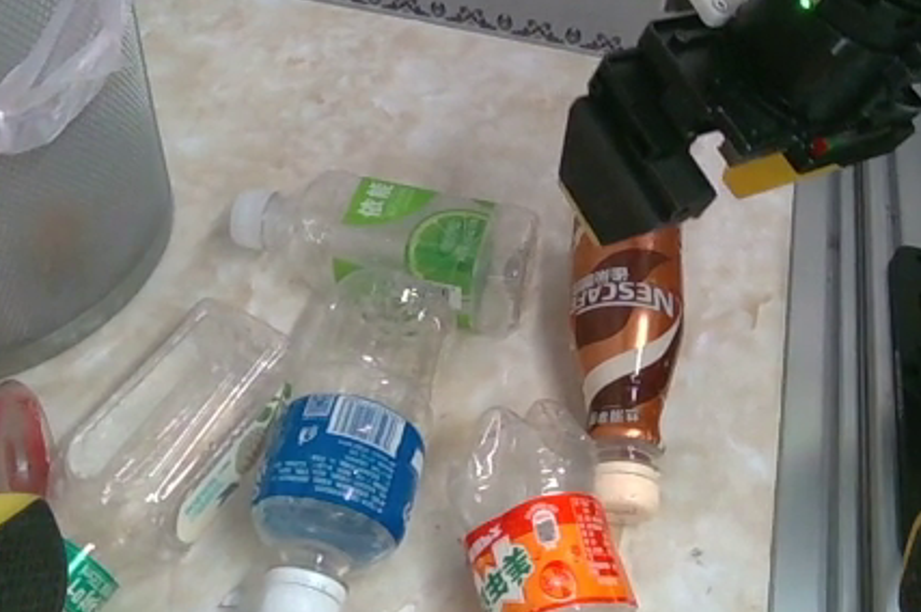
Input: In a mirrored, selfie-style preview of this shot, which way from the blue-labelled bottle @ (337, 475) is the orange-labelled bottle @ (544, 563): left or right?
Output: Left
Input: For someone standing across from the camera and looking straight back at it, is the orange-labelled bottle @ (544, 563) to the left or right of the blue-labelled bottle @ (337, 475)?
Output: Left
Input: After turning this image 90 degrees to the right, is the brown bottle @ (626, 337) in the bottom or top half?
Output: Bottom
